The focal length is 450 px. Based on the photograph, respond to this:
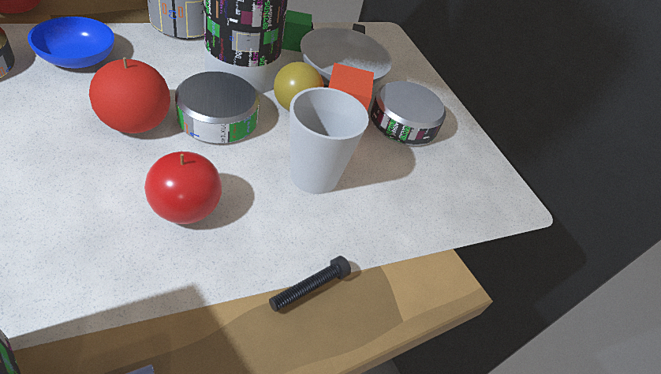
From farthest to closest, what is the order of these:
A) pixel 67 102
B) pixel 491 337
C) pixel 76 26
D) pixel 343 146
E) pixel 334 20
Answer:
pixel 334 20 > pixel 491 337 > pixel 76 26 > pixel 67 102 > pixel 343 146

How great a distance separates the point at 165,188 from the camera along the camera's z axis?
35.0cm

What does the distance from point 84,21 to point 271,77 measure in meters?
0.226

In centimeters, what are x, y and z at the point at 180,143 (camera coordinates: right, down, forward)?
(-15.2, -4.3, 45.2)

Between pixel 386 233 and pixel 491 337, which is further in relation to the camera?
pixel 491 337

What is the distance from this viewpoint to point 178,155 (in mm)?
367

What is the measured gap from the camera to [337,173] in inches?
16.68

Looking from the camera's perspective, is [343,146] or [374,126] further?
[374,126]

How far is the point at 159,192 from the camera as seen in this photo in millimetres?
351

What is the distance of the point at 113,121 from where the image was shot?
41.3cm

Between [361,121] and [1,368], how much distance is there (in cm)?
31.0

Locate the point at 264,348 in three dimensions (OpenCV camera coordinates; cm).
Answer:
(-4.9, 12.0, 33.3)

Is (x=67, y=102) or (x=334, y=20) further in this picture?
(x=334, y=20)

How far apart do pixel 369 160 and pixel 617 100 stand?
355 millimetres

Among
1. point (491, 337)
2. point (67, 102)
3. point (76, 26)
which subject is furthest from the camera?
point (491, 337)

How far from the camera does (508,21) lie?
0.698 m

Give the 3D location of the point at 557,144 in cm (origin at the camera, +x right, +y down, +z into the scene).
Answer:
(34.3, -6.4, 67.4)

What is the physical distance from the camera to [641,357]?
147.1 cm

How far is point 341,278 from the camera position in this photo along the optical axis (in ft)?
1.236

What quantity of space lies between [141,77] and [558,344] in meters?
1.506

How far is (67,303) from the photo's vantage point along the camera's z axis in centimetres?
32.6

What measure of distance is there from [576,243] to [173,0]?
660mm

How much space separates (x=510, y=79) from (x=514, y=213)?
327 millimetres
